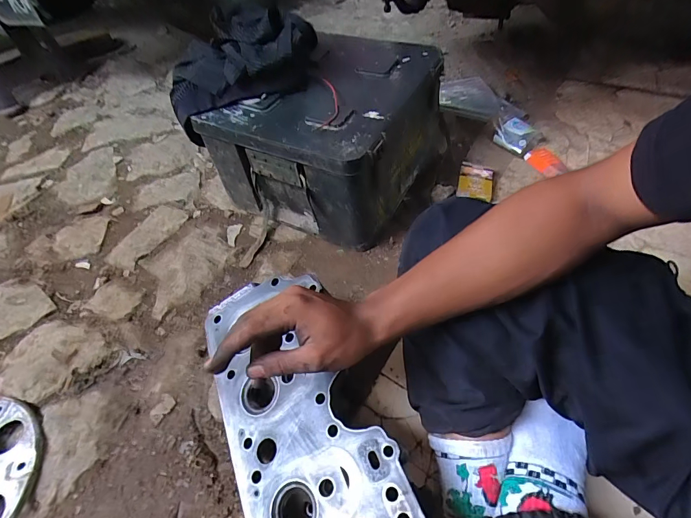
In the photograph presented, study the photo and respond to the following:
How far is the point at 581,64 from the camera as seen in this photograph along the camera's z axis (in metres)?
1.041

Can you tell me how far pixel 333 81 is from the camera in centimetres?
68.7

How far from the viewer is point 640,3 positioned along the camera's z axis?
911mm

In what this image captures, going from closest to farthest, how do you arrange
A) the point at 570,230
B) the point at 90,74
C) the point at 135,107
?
the point at 570,230
the point at 135,107
the point at 90,74

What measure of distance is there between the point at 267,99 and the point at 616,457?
0.689m

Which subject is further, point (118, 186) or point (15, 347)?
point (118, 186)

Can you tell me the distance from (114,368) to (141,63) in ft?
3.956

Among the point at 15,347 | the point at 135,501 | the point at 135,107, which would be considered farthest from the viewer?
the point at 135,107

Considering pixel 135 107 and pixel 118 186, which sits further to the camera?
pixel 135 107

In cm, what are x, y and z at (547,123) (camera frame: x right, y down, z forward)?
(47.9, -32.0, 91.0)

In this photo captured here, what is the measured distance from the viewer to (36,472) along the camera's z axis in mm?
528

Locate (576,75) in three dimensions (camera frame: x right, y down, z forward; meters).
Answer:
(0.618, -0.492, 1.030)

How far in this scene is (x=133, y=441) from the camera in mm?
554

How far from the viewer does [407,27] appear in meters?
1.244

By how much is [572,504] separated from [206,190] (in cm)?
87.7

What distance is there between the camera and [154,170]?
0.986m

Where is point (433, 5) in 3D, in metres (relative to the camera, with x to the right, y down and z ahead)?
(0.289, -0.831, 1.260)

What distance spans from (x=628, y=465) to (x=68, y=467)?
2.262 ft

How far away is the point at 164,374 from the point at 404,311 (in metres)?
0.444

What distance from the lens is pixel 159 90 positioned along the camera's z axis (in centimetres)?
122.5

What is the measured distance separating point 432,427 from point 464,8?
2.443ft

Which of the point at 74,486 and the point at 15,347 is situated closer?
the point at 74,486

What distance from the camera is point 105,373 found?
2.055ft
